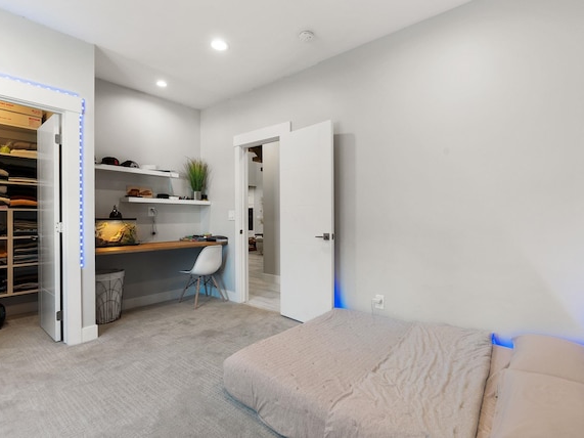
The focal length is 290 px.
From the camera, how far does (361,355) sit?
1.87 meters

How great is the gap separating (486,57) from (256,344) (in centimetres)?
268

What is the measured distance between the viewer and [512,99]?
2027 mm

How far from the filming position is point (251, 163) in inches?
359

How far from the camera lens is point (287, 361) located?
5.85 feet

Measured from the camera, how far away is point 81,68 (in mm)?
2865

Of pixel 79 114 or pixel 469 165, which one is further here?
pixel 79 114

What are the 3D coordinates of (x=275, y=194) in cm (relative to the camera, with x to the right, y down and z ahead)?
(-29, -44, 544)

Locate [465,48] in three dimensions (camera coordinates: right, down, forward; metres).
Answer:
(1.36, -1.33, 2.23)

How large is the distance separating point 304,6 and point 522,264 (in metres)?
2.54

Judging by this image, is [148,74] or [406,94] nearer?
[406,94]

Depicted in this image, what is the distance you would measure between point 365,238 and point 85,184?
2.72m

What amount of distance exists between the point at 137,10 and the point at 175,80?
124 centimetres

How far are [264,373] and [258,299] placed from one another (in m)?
2.49

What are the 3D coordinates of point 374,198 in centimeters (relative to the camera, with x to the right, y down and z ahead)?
(80, -20, 276)

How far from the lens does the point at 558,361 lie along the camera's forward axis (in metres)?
1.42

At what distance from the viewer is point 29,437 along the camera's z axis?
1602 mm

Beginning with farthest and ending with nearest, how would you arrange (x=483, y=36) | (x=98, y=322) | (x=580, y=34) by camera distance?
1. (x=98, y=322)
2. (x=483, y=36)
3. (x=580, y=34)

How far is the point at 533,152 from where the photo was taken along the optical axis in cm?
195

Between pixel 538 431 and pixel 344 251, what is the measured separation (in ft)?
6.81

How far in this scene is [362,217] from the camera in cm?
285

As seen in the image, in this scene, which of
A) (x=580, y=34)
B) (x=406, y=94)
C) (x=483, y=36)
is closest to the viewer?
(x=580, y=34)

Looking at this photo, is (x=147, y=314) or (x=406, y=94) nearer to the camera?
(x=406, y=94)
